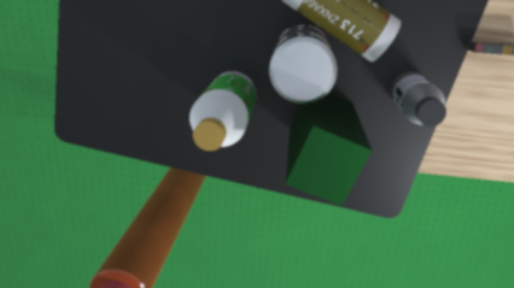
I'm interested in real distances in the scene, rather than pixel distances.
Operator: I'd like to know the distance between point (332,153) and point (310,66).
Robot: 8.6 cm.
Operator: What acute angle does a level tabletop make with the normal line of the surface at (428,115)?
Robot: 90 degrees.
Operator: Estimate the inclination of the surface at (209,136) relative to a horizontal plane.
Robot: 0 degrees.
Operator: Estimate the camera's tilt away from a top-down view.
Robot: 23 degrees.
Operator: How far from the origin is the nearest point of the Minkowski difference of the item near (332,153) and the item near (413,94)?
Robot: 5.0 cm.
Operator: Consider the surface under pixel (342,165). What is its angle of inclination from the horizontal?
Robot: 0 degrees.
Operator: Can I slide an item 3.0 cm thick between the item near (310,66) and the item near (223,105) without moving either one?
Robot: Yep.
